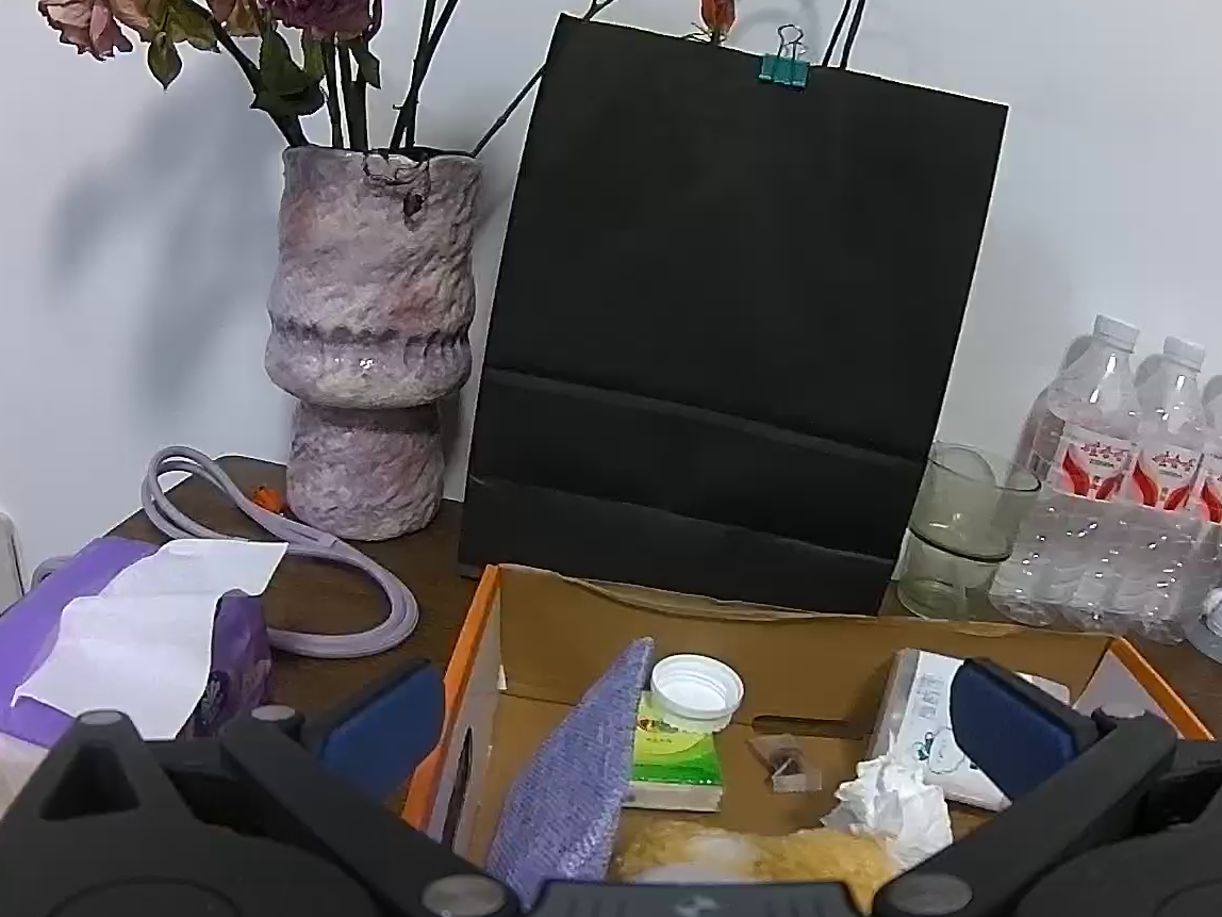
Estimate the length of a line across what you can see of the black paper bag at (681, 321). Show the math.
True size ≈ 24.7 cm
Edges: (497, 285), (947, 374)
Size in the image = √((947 − 497)² + (374 − 285)²) = 459 px
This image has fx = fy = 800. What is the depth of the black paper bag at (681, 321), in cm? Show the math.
Distance = focal length × true size / size in the image = 800 × 24.7 / 459 = 43.1 cm
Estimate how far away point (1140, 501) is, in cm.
49.9
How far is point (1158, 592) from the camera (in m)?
0.533
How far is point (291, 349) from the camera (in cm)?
41.7
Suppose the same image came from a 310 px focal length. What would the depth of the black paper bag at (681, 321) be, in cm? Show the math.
Distance = focal length × true size / size in the image = 310 × 24.7 / 459 = 16.7 cm
